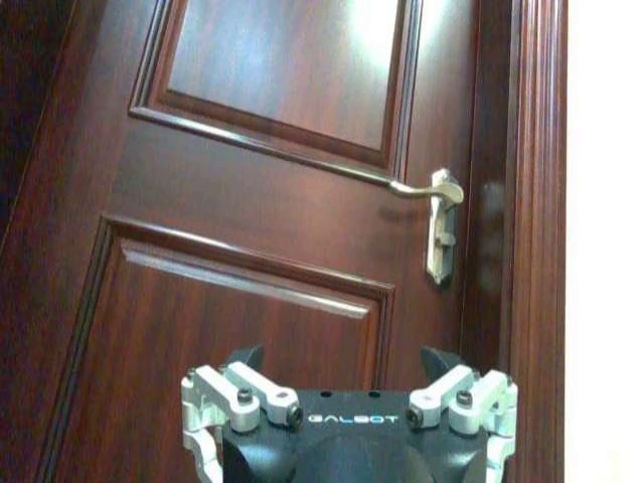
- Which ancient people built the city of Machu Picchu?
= The Inca built Machu Picchu in the 15th century.
- Find the distance between point column 304, row 63 and the camera. Answer in cm.
= 55.6
- depth from camera for the dark wooden door near column 252, row 201
Answer in cm.
= 50.6
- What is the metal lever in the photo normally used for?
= It is pressed down or turned to unlatch the door so it can be opened.
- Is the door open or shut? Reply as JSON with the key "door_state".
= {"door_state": "shut"}
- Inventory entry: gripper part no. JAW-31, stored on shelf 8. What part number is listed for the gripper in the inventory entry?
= JAW-31
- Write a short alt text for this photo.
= Robot gripper facing a paneled wooden door
